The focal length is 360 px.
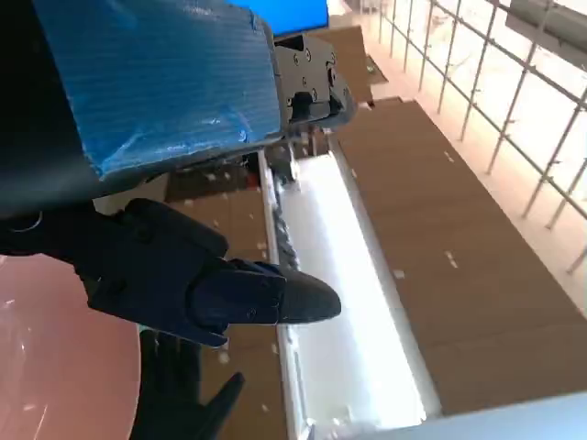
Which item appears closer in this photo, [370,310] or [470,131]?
[370,310]

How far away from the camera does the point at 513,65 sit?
3.18 meters

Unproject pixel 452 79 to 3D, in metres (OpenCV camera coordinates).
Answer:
(1.722, -1.538, 3.834)

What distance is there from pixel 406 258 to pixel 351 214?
2.304ft

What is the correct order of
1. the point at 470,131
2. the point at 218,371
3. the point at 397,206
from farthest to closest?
the point at 470,131 → the point at 397,206 → the point at 218,371

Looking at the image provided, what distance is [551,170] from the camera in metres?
2.88

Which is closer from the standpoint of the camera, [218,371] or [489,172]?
[218,371]

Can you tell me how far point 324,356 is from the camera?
2.14m

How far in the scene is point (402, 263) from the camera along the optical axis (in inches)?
87.69

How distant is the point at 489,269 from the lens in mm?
2092

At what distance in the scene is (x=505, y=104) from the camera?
3.28 metres

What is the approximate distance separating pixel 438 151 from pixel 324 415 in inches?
82.61

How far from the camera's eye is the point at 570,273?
245.7cm

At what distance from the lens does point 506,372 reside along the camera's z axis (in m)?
1.70

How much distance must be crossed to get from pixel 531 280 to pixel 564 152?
1408 millimetres

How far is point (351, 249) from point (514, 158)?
6.111 ft

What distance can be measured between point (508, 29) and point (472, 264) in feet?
7.74

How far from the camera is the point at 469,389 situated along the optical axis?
168.8 centimetres

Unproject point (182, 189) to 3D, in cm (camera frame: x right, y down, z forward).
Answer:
(-86.9, -26.3, 286.0)

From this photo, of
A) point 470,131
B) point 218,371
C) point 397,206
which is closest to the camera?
point 218,371

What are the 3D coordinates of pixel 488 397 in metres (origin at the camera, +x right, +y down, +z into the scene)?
(0.909, 0.812, 1.649)

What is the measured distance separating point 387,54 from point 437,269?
3602mm

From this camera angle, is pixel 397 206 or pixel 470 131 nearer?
pixel 397 206
